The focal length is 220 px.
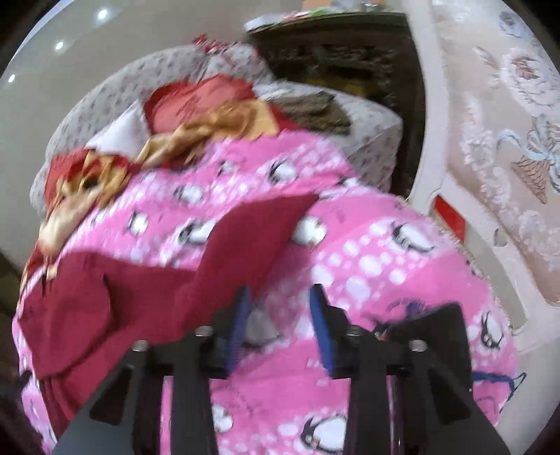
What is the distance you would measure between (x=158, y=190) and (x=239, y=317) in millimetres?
299

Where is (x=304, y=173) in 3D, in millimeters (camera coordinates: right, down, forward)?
(42, -112, 373)

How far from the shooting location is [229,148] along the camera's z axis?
0.375 meters

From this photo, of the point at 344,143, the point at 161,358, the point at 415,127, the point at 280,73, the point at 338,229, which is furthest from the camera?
the point at 280,73

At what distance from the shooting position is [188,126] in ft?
1.277

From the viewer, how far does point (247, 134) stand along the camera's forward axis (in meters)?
0.356

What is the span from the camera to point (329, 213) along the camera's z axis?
0.727 ft

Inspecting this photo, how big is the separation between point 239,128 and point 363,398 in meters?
0.405

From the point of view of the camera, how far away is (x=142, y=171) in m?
0.379

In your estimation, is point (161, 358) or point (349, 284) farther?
point (349, 284)

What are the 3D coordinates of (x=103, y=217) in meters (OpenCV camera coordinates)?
(-0.302, -0.031, 0.275)

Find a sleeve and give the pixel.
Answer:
(259, 238)

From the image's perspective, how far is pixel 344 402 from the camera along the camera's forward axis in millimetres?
134

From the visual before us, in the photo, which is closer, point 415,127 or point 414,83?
point 414,83

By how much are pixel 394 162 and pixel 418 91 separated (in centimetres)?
26.6

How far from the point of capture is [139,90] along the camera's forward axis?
57.8cm

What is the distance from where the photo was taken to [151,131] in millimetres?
646

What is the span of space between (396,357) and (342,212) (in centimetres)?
17.4
